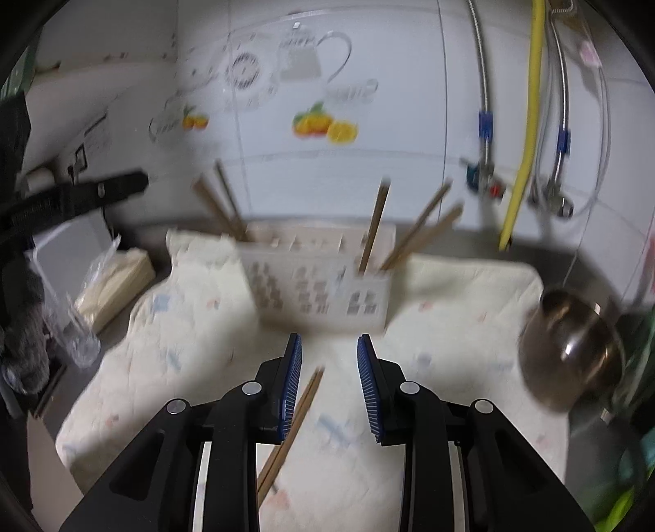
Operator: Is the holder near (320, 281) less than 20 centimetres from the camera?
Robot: No
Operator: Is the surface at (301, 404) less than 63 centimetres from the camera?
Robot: Yes
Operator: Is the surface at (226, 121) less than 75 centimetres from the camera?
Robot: Yes
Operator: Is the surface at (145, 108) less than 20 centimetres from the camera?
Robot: No
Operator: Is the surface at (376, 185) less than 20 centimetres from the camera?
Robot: No
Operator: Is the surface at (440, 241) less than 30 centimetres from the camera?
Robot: No
